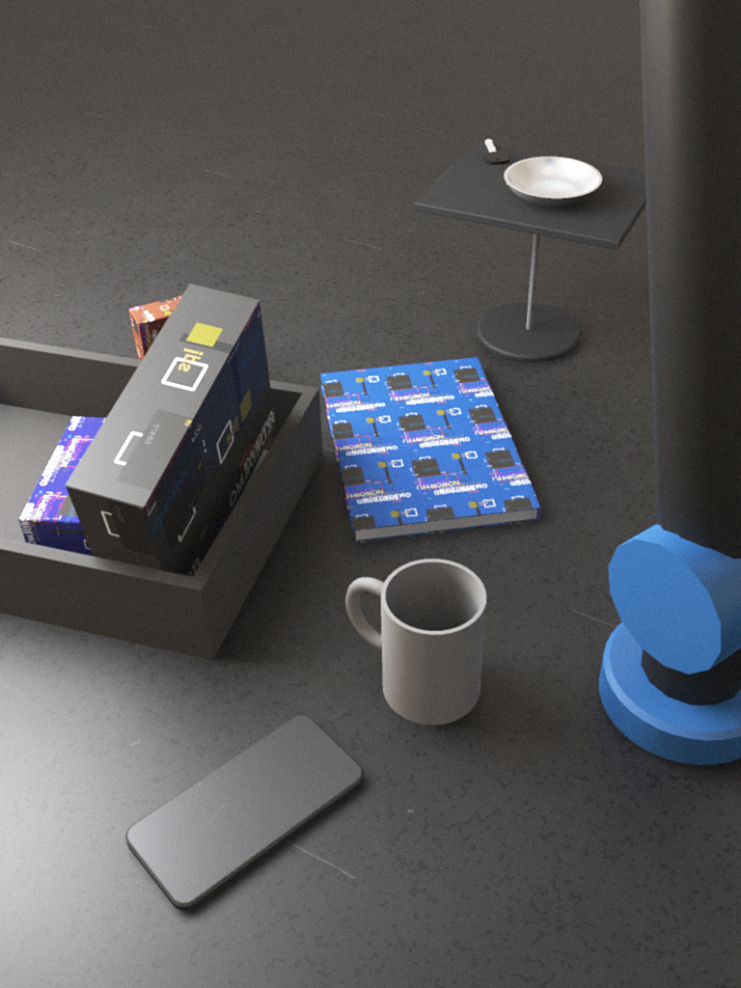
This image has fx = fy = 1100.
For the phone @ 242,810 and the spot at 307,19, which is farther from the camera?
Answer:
The spot at 307,19
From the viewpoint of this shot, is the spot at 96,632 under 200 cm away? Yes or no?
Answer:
Yes
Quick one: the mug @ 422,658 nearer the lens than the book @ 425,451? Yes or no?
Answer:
Yes
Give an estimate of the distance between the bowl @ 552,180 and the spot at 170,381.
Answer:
47.0 cm
